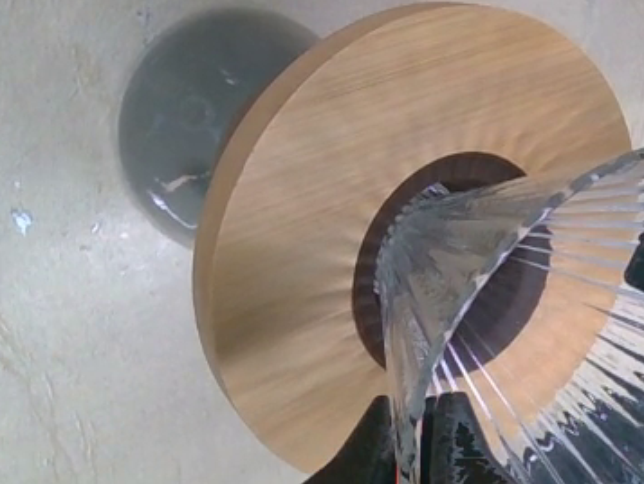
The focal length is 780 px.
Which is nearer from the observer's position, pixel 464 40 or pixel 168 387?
pixel 464 40

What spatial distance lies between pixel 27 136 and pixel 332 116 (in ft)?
0.493

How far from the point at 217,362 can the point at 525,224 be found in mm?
70

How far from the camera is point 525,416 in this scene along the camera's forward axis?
184 mm

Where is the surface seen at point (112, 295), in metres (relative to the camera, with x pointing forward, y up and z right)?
(0.301, -0.020, -0.074)

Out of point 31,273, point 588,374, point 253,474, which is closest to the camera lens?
point 588,374

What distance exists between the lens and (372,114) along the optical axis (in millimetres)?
160

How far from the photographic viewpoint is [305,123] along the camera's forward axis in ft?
0.507

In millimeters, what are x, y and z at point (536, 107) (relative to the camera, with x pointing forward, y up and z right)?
(177, 32, 50)

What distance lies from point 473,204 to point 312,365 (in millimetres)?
49

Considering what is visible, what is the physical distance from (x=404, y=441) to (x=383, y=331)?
50 millimetres

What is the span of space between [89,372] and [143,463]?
4.9cm

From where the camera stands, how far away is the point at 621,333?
0.179m

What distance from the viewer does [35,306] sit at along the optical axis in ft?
0.952

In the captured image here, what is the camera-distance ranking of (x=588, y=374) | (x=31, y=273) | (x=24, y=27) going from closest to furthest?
(x=588, y=374)
(x=24, y=27)
(x=31, y=273)

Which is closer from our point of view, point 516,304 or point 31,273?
point 516,304

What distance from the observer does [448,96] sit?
16.6 centimetres

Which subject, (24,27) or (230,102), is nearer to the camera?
(24,27)

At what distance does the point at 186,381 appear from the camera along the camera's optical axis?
325 mm

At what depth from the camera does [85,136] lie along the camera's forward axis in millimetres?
280

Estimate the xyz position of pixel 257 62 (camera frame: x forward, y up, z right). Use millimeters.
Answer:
(296, 65, -22)

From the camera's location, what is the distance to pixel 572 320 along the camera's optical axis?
183 mm

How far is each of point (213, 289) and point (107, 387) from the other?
0.170 m
